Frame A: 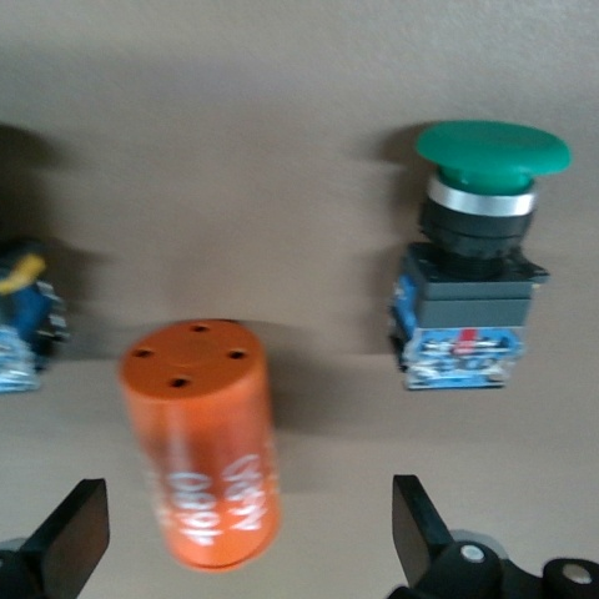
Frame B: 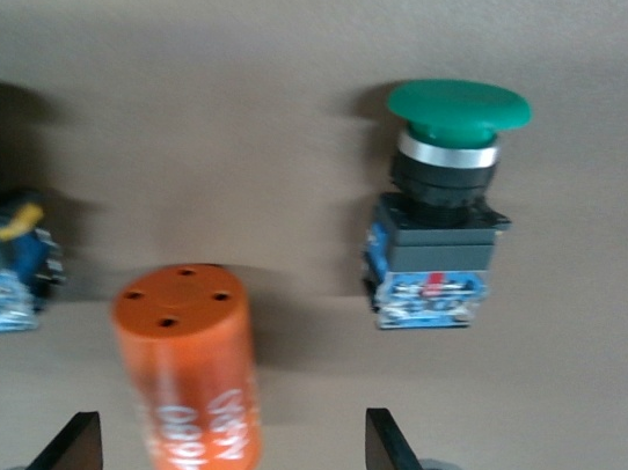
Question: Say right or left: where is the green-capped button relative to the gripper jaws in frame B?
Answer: Right

